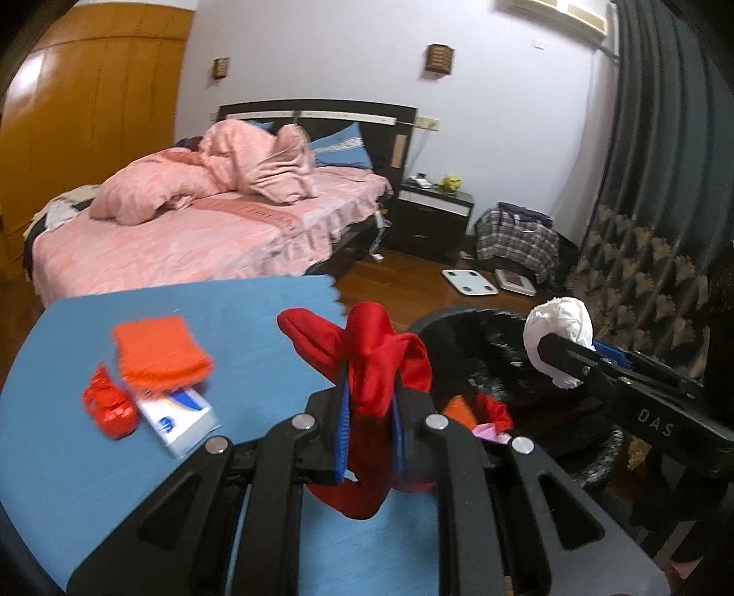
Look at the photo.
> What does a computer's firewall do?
Blocks unwanted network traffic
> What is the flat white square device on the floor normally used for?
It looks like a bathroom scale, which is used for weighing yourself.
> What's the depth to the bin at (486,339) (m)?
About 0.453 meters
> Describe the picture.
In a bedroom with a pink-covered bed, a black gripper holds a red cloth over a blue table, beside a bin lined with a black bag and another gripper holding something white and crumpled.
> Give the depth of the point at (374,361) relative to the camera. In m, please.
About 0.102 meters
